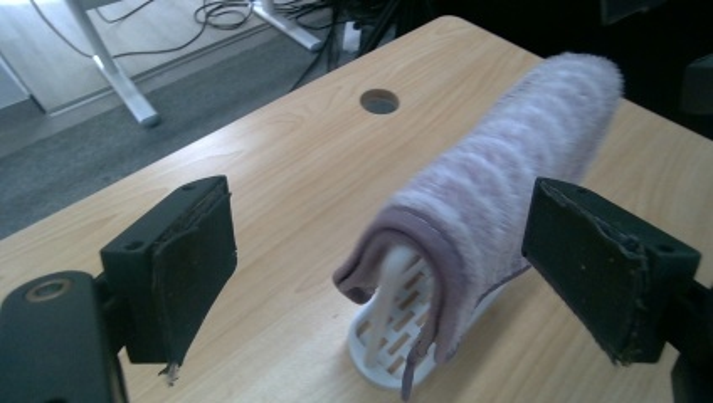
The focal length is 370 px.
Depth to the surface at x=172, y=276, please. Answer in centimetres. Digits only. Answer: 7.2
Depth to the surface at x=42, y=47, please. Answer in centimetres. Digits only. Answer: 153.3
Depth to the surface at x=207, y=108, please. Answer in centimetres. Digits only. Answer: 137.7
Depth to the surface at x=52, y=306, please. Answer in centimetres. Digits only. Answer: 6.0
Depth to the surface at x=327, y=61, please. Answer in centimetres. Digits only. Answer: 160.1
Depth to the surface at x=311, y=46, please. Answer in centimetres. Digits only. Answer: 163.8
